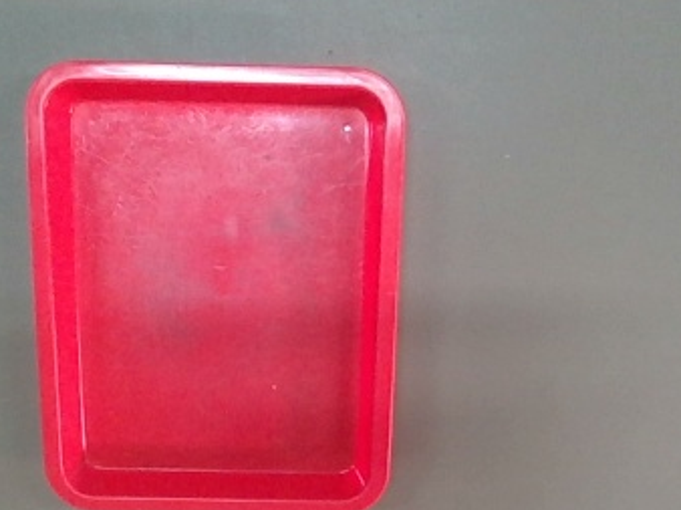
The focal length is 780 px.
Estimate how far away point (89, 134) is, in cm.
56.7
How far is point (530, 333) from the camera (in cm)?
60.8
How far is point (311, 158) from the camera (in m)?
0.574
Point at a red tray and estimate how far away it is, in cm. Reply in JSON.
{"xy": [216, 206], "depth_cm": 58.1}
